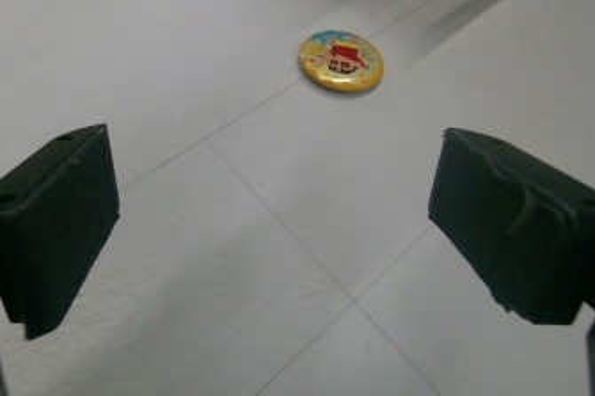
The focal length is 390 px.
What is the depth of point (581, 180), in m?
0.174
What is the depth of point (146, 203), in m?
0.158
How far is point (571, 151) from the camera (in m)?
0.182
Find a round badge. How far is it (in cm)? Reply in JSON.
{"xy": [341, 59], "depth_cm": 19.5}
